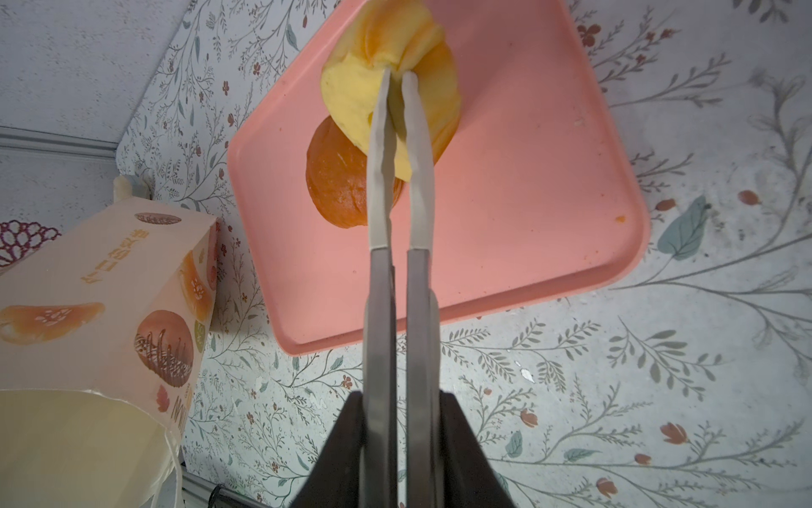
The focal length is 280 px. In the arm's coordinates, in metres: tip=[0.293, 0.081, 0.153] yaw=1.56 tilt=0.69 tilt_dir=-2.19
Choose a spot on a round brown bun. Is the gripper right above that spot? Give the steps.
Round brown bun: pixel (336, 161)
Spot straight below the gripper: (501, 308)
Error right in the image ≈ -0.115 m
Error up in the image ≈ 0.099 m
Image right, in the arm's axes = (cos(yaw), sin(yaw)) = (cos(1.56), sin(1.56)) = (0.011, 1.000)
Image up, in the arm's axes = (-sin(yaw), cos(yaw)) = (-1.000, 0.011)
Move = error right × image right + error up × image up = -0.115 × (0.011, 1.000) + 0.099 × (-1.000, 0.011) = (-0.100, -0.114) m
Target = tip + move = (0.293, 0.081) + (-0.100, -0.114) = (0.193, -0.033) m
Length of the move = √((-0.100)² + (-0.114)²) = 0.152 m
Lined up (within 0.02 m)? 0.152 ≥ 0.02, so no
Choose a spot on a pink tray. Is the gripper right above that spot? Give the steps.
Pink tray: pixel (542, 225)
Spot straight below the gripper: (501, 308)
Error right in the image ≈ 0.022 m
Error up in the image ≈ 0.054 m
Image right, in the arm's axes = (cos(yaw), sin(yaw)) = (cos(1.56), sin(1.56)) = (0.011, 1.000)
Image up, in the arm's axes = (-sin(yaw), cos(yaw)) = (-1.000, 0.011)
Move = error right × image right + error up × image up = 0.022 × (0.011, 1.000) + 0.054 × (-1.000, 0.011) = (-0.054, 0.023) m
Target = tip + move = (0.293, 0.081) + (-0.054, 0.023) = (0.239, 0.104) m
Length of the move = √((-0.054)² + 0.023²) = 0.059 m
Lined up (within 0.02 m)? 0.059 ≥ 0.02, so no
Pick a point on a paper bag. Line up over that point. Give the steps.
Paper bag: pixel (108, 299)
Spot straight below the gripper: (501, 308)
Error right in the image ≈ -0.336 m
Error up in the image ≈ -0.014 m (measured in the arm's xy plane; from this camera angle, the point appears above the landing spot)
Image right, in the arm's axes = (cos(yaw), sin(yaw)) = (cos(1.56), sin(1.56)) = (0.011, 1.000)
Image up, in the arm's axes = (-sin(yaw), cos(yaw)) = (-1.000, 0.011)
Move = error right × image right + error up × image up = -0.336 × (0.011, 1.000) + (-0.014) × (-1.000, 0.011) = (0.010, -0.336) m
Target = tip + move = (0.293, 0.081) + (0.010, -0.336) = (0.303, -0.255) m
Length of the move = √(0.010² + (-0.336)²) = 0.336 m
Lined up already (within 0.02 m)? 0.336 ≥ 0.02, so no
